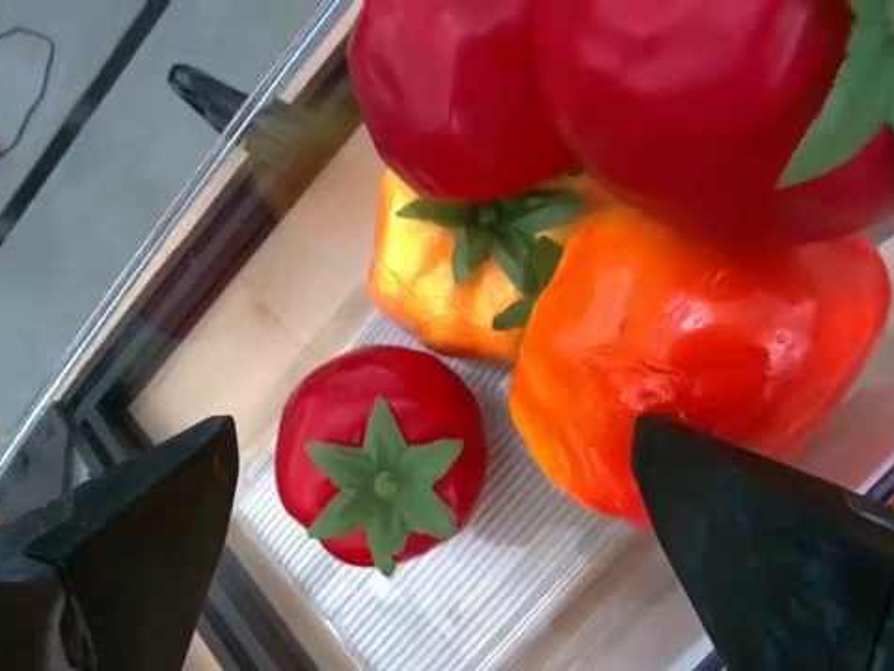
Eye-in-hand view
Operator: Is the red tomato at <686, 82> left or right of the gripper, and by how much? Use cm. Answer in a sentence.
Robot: It's 3.1cm to the right.
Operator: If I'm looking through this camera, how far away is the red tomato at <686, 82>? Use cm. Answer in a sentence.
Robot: Its depth is about 8.0cm.
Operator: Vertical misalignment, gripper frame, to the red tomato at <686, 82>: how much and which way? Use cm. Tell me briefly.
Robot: 6.1cm up relative to the gripper axis.
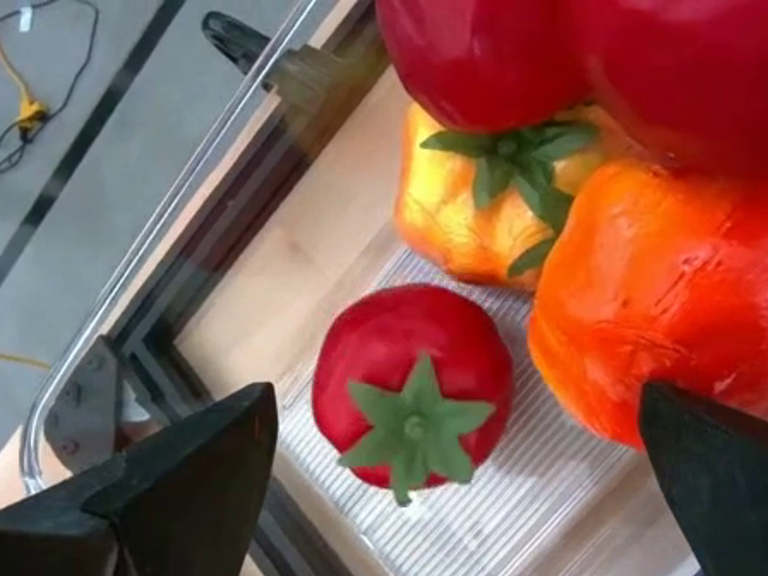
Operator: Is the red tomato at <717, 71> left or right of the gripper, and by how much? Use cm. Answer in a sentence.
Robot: It's 3.3cm to the right.
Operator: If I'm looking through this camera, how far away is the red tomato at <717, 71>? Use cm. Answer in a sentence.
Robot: Its depth is about 7.7cm.
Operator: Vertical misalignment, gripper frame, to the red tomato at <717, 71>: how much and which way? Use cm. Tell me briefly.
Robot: 6.1cm up relative to the gripper axis.
